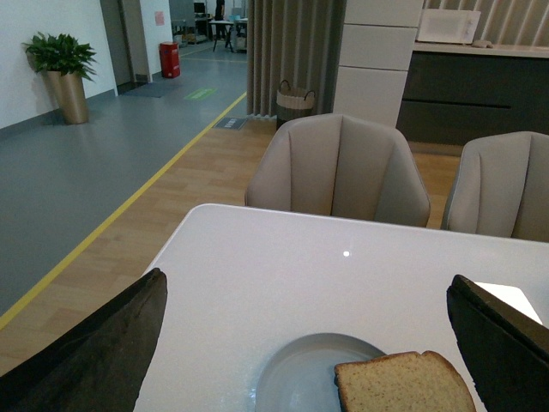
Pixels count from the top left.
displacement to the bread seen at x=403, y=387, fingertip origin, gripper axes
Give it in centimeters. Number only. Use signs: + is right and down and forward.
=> (+14.1, +30.4, +16.0)
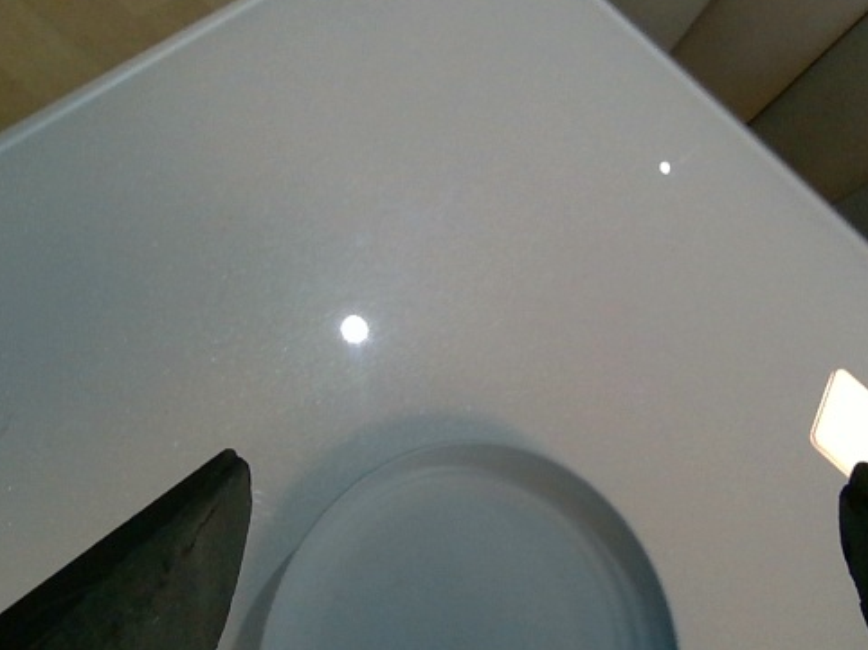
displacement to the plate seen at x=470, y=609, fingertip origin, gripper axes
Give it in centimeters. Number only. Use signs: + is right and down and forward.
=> (-1.1, +21.0, +14.6)
